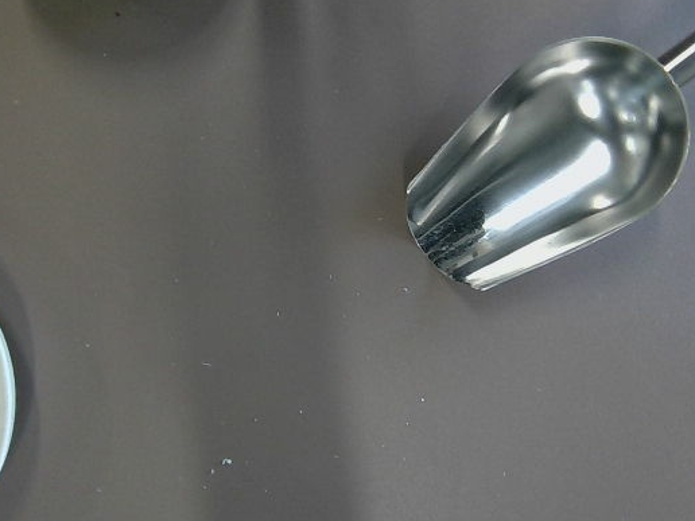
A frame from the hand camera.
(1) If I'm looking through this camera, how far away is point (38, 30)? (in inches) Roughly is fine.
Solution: 15 in
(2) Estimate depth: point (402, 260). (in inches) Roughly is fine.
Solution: 14 in
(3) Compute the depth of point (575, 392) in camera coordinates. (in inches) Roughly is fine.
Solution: 14 in
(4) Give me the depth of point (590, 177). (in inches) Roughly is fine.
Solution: 13 in
